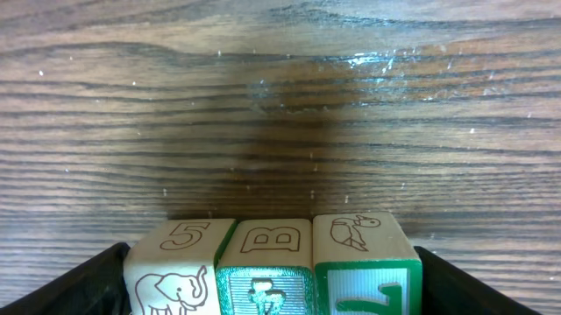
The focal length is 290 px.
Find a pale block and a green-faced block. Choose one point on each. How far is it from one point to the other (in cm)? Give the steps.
Pale block: pixel (172, 259), depth ≈ 8.2 cm
Green-faced block: pixel (366, 262), depth ≈ 7.6 cm
Difference across the image ≈ 5.4 cm
Depth difference = 8.2 - 7.6 = 0.6 cm
Straight-line distance = √(difference across the image² + depth difference²) = √(5.4² + 0.6²) = 5.4 cm
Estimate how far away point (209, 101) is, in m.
0.104
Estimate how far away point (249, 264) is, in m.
0.080
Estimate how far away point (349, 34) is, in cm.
9.4
